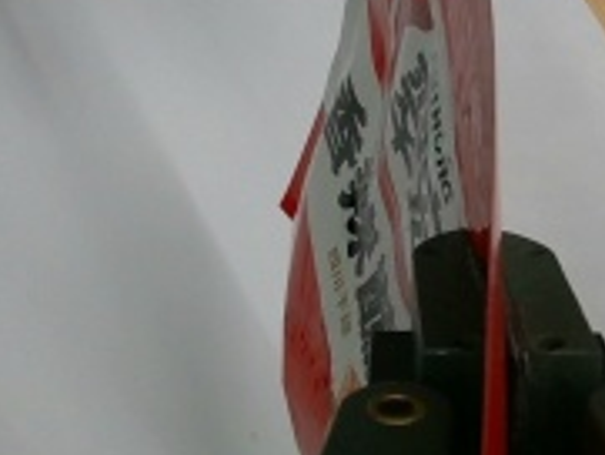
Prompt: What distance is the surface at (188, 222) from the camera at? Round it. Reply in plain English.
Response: About 16 in from the camera.

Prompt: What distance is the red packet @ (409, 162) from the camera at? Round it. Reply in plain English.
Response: About 5 in from the camera.

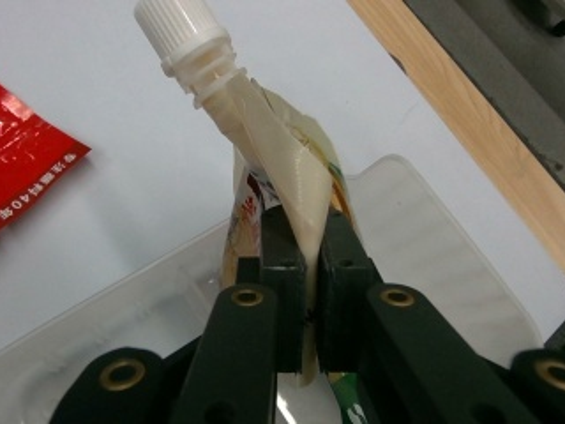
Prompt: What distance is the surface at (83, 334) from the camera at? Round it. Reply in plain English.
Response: About 8 in from the camera.

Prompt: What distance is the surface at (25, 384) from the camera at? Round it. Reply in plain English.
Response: About 7 in from the camera.

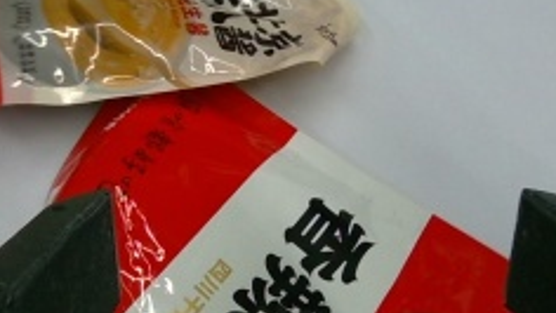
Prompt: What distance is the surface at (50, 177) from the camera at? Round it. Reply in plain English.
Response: About 7 in from the camera.

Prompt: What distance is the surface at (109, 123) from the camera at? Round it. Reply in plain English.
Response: About 7 in from the camera.

